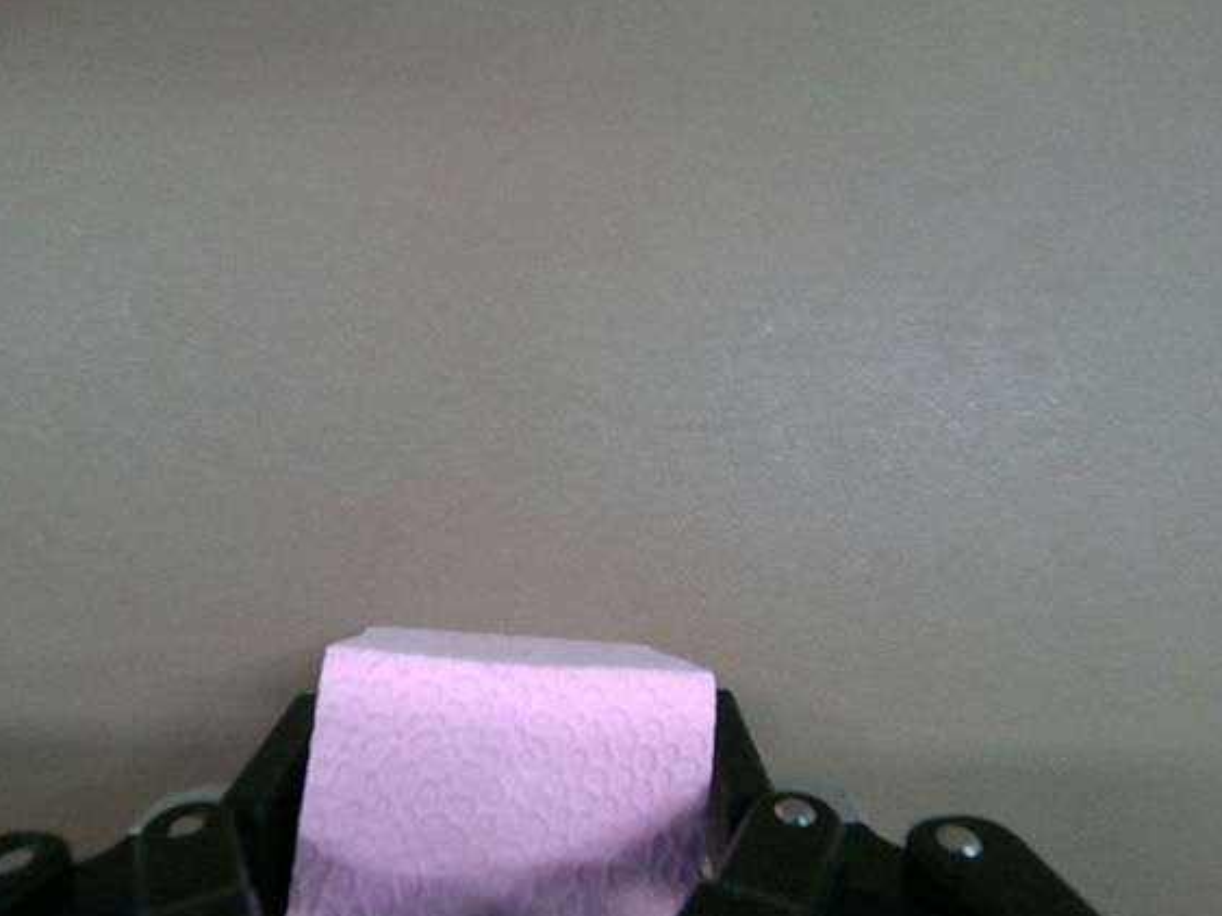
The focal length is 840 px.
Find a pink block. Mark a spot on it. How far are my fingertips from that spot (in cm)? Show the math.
Where the fingertips would meet: pixel (516, 719), depth ≈ 16.4 cm
Pink block: pixel (506, 784), depth ≈ 12.8 cm
Forward = object depth − fingertip depth = 12.8 − 16.4 = -3.6 cm
Right of the fingertips ≈ 0.1 cm
Down from the fingertips ≈ -0.3 cm
Straight-line distance = √(forward² + right² + down²) = √((-3.6)² + 0.1² + (-0.3)²) = 3.6 cm
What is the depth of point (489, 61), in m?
0.210
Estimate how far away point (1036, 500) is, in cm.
19.9
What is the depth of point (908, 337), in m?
0.204
